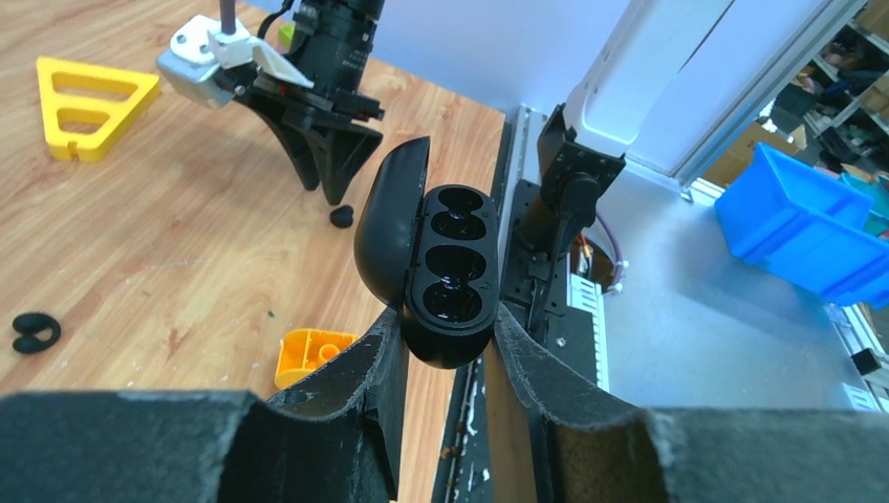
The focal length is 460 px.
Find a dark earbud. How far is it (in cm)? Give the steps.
Pixel: (31, 322)
Edges: (36, 312), (36, 352)
Span in the image = 352 - 312 = 40 px
Physical span ≈ 2.5 cm
Distance from the camera = focal length · physical span / span in the image = 460 · 2.5 / 40 = 28.8 cm
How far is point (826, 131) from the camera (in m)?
4.134
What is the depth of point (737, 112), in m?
0.657
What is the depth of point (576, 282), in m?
0.498
